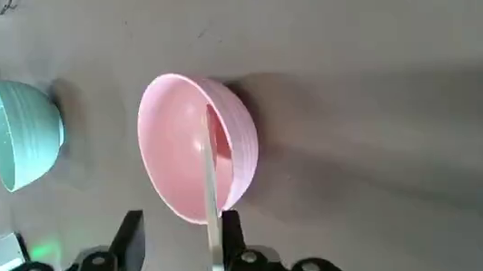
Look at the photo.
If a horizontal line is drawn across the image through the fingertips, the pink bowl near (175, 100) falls above it.
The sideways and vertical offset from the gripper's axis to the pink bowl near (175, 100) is 1.7 centimeters to the left and 3.7 centimeters up.
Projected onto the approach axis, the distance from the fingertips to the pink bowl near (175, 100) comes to 16.3 centimeters.
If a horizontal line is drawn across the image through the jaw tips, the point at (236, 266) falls below it.
